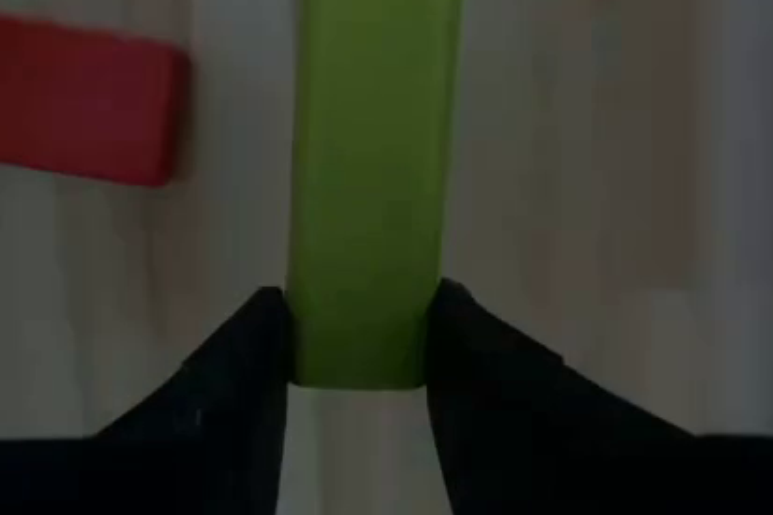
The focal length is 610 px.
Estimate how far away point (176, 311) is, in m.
0.139
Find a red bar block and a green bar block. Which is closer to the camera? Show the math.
Red bar block: at (30, 115), depth ≈ 12.2 cm
Green bar block: at (371, 133), depth ≈ 9.2 cm
Compare the depths: 9.2 < 12.2
Answer: green bar block
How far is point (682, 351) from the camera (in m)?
0.141
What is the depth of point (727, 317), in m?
0.140
